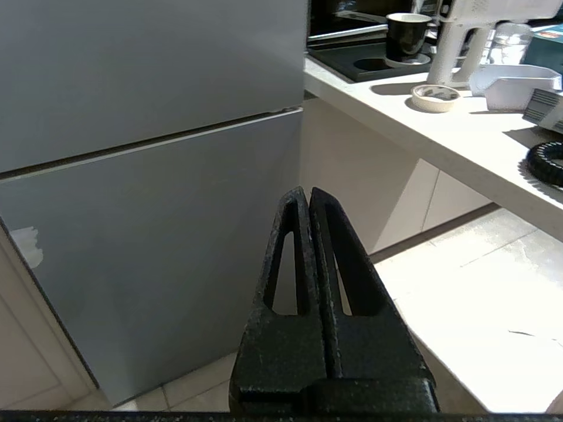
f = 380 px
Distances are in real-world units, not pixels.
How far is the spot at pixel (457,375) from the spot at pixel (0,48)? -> Somewhere around 129.3 centimetres.
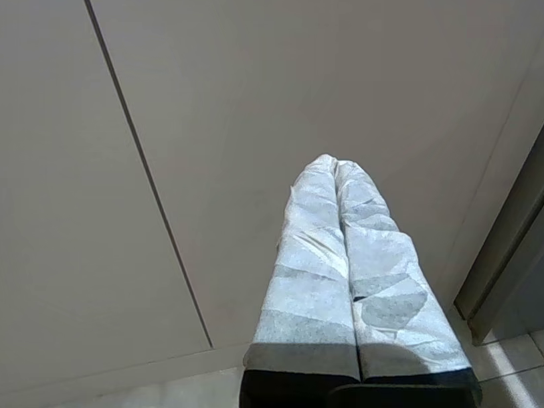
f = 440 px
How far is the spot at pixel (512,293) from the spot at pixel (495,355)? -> Somewhere around 23.1 centimetres.
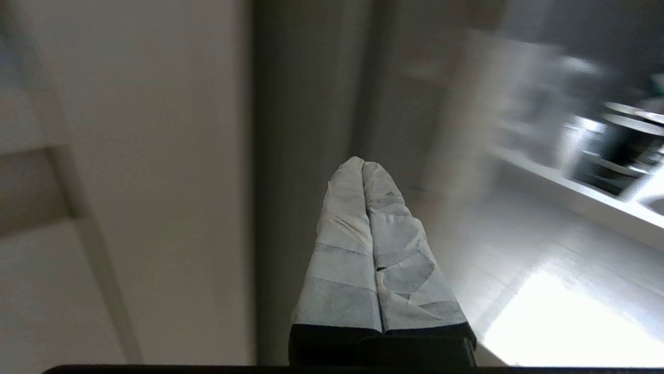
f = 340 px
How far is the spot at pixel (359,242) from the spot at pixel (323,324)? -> Somewhere around 2.7 centimetres.
